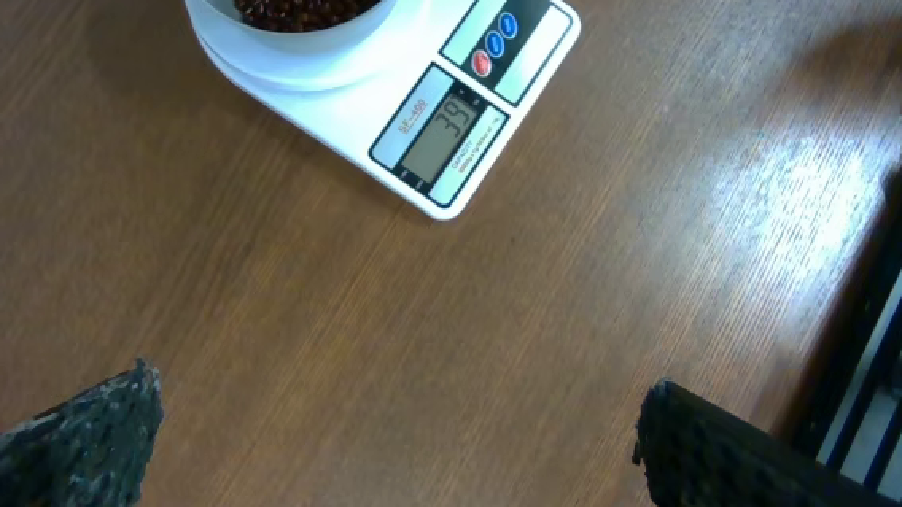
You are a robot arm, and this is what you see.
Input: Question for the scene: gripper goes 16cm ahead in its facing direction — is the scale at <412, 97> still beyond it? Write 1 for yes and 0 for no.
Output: 1
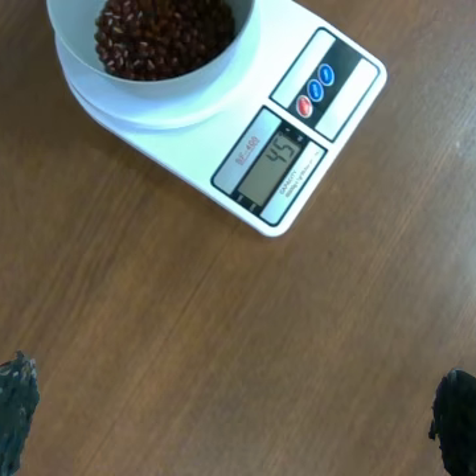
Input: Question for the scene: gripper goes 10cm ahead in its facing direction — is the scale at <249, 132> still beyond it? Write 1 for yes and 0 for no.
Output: 1
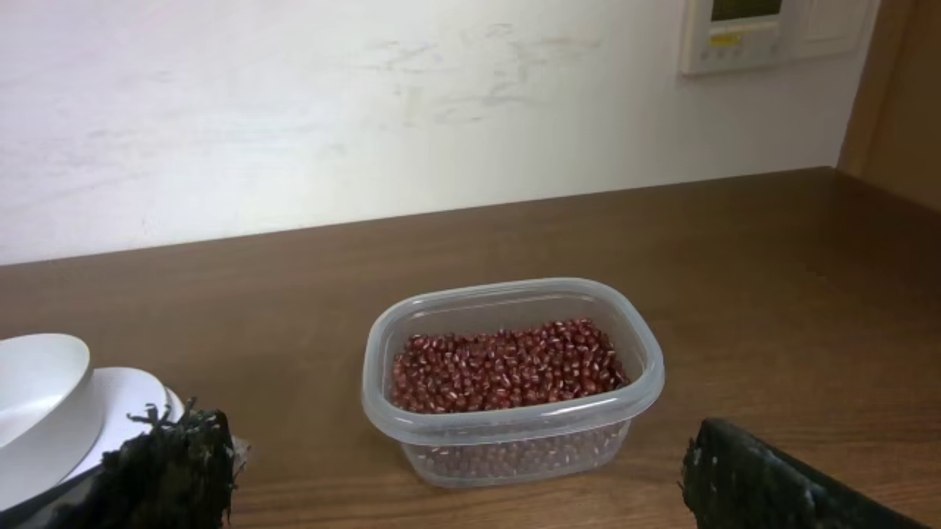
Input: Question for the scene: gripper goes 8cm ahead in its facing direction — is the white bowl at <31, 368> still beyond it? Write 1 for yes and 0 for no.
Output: 1
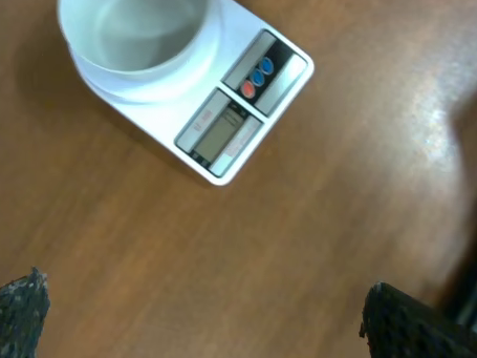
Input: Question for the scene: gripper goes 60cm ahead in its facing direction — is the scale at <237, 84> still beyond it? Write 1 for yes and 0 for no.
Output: 0
